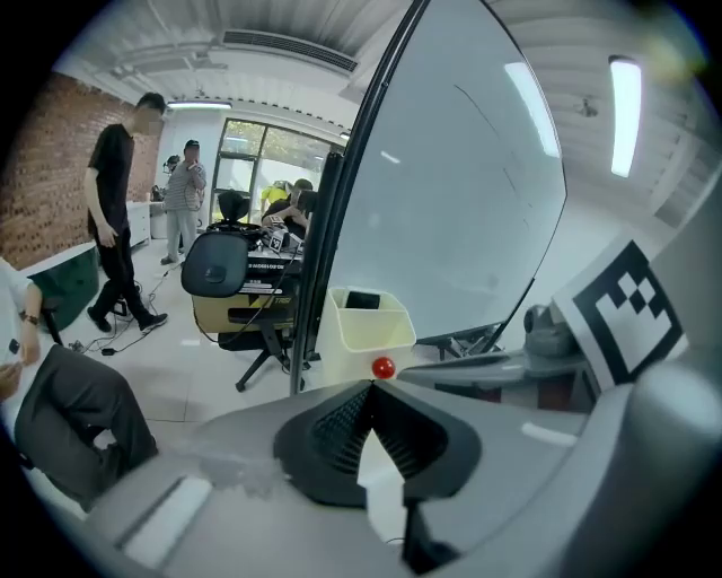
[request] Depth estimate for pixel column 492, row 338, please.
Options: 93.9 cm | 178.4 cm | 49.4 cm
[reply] 93.9 cm
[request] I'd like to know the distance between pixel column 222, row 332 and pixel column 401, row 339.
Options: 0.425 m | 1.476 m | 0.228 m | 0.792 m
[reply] 0.792 m
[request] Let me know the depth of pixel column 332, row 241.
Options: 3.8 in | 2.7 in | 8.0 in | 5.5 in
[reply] 8.0 in
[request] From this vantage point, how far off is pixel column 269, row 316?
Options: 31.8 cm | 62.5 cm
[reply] 62.5 cm
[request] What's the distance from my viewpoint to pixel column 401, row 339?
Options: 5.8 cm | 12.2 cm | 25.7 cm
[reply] 25.7 cm
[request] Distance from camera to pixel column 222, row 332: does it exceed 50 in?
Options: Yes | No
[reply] No
